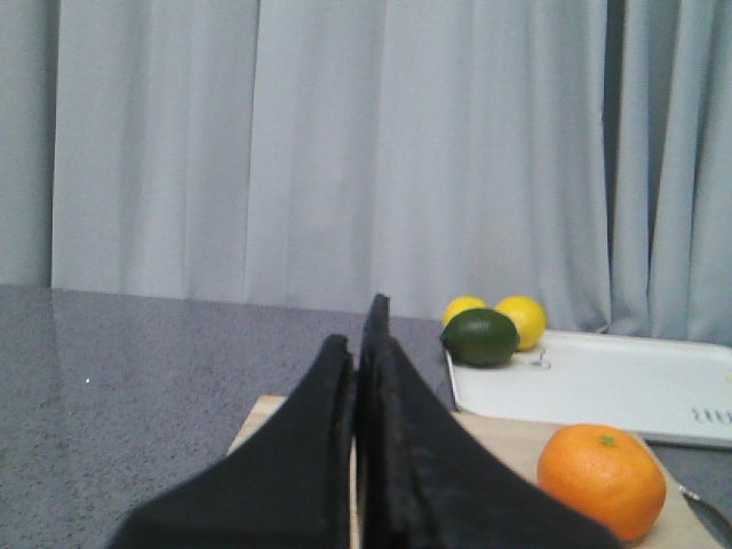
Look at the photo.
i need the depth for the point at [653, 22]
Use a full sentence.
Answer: Relative to the camera, the point at [653, 22] sits at a depth of 737 mm.
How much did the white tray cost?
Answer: I can't tell what the tray cost just from looking at it.
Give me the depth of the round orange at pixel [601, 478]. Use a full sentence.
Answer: From the lens, the round orange at pixel [601, 478] is about 336 mm away.
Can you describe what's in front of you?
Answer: I see a speckled grey surface with a light wooden board holding an orange fruit, and behind it a white tray with two yellow fruits and a dark green one at its left end. Pale curtains hang across the background. A dark, blurry gripper reaches in from the bottom of my view.
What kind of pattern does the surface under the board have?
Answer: Grey with small light speckles
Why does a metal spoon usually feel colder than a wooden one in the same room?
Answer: Metal conducts heat away from your hand faster than wood does.
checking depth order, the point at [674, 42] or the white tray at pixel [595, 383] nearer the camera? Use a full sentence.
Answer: Out of the point at [674, 42] and the white tray at pixel [595, 383], closest to the camera is the white tray at pixel [595, 383].
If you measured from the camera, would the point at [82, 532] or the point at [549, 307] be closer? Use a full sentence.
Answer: For the point at [82, 532] versus the point at [549, 307], closer to the camera is the point at [82, 532].
